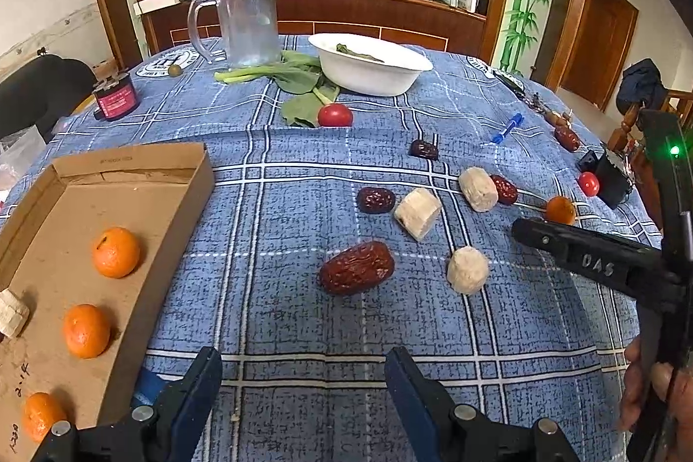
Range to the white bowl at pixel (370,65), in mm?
Roughly 258mm from the viewpoint.

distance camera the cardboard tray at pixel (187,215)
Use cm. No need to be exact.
19cm, roughly.

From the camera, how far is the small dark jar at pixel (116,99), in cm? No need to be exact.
That's 31cm.

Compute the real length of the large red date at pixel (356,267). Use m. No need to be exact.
Around 0.04m, longest side.

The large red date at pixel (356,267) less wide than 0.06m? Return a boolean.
true

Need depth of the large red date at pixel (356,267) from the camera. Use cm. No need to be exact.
Estimated at 17cm.

